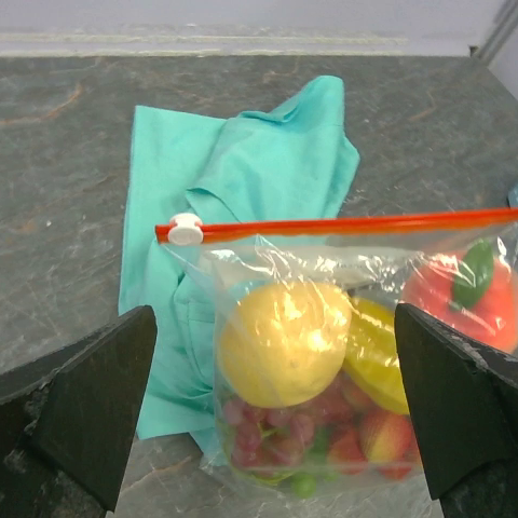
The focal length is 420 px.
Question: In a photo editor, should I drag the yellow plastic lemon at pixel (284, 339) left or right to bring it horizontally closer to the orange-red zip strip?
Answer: right

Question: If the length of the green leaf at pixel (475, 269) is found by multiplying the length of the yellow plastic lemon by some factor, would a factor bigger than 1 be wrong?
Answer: yes

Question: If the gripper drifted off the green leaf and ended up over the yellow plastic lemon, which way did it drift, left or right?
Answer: left

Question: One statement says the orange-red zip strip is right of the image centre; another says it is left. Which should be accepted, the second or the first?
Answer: the first

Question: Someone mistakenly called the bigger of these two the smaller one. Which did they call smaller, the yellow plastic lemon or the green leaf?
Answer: the yellow plastic lemon

